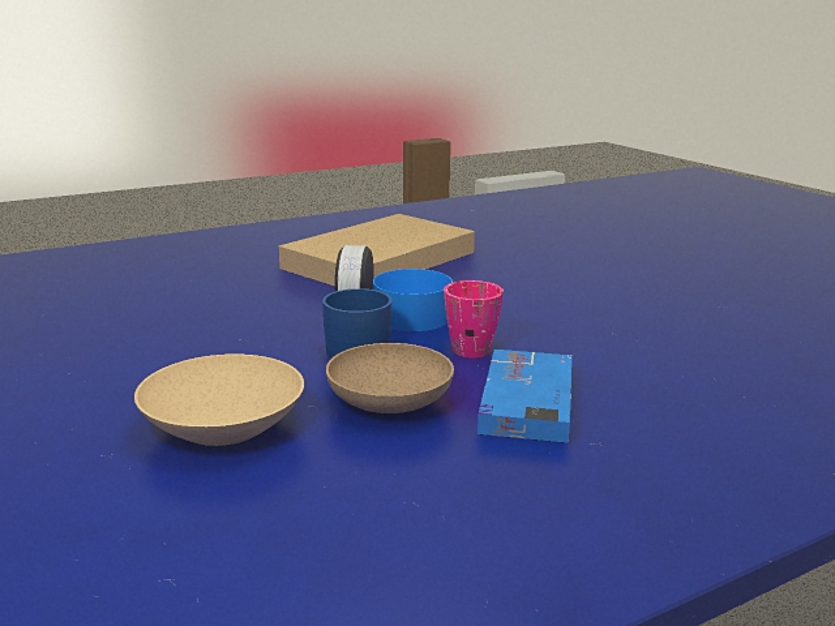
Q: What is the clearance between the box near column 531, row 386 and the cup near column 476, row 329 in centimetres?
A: 2.5 cm.
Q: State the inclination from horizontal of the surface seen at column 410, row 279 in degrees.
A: 89°.
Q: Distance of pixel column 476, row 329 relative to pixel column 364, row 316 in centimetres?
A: 12.1 cm.
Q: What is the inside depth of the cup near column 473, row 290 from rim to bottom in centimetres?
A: 6.5 cm.
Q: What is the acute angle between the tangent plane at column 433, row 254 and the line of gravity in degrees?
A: 0°.
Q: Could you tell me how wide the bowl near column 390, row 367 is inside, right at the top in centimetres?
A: 11.7 cm.
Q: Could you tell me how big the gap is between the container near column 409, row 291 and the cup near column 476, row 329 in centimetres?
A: 4.3 cm.
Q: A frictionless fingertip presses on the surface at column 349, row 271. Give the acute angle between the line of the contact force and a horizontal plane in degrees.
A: 33°.
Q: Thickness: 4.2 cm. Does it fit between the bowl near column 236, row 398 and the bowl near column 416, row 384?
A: No.
